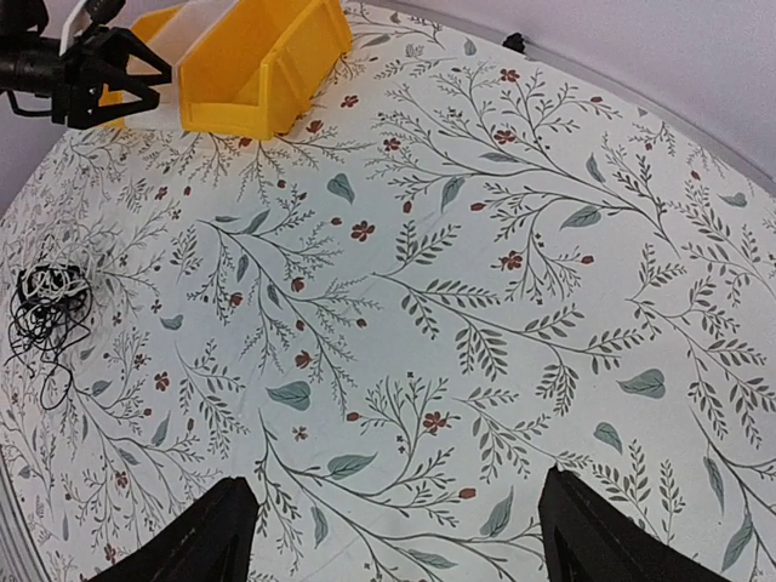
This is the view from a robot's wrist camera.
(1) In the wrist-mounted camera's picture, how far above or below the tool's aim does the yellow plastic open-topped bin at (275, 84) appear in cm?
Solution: 11.0 cm up
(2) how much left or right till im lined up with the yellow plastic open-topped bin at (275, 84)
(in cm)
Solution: 9.3 cm left
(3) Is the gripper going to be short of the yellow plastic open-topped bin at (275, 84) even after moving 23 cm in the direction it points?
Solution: yes
